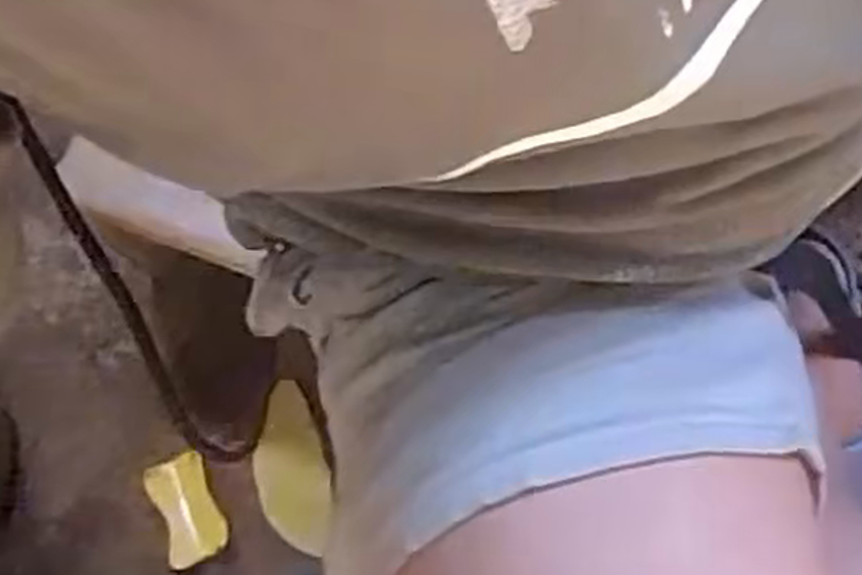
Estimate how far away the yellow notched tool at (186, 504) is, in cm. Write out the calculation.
Edges: (164, 460), (205, 562)
Physical size across the view ≈ 7.6 cm
Apparent size = √((205 − 164)² + (562 − 460)²) = 110 px
Focal length ≈ 1050 px
Depth = focal length × physical size ÷ apparent size = 1050 × 7.6 ÷ 110 = 72.5 cm
